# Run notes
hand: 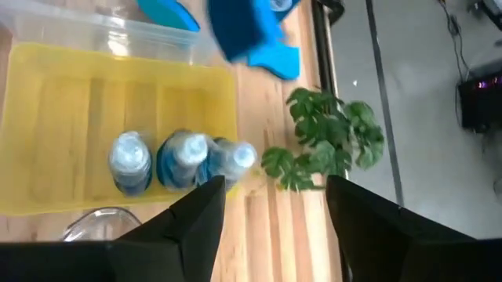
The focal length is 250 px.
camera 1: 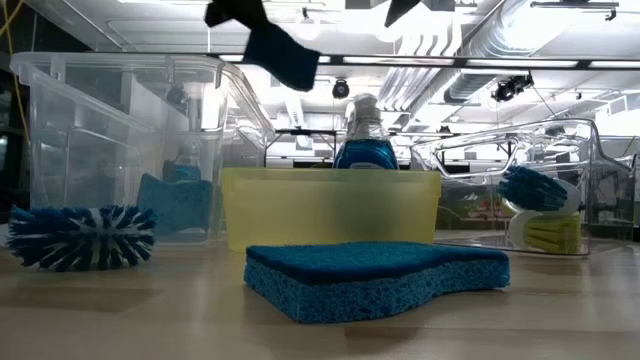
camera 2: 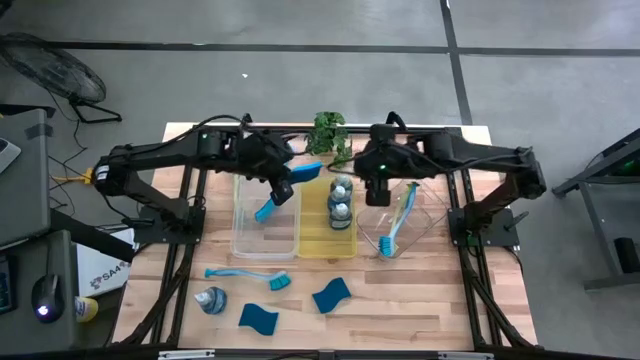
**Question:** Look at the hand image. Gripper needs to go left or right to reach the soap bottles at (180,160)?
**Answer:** left

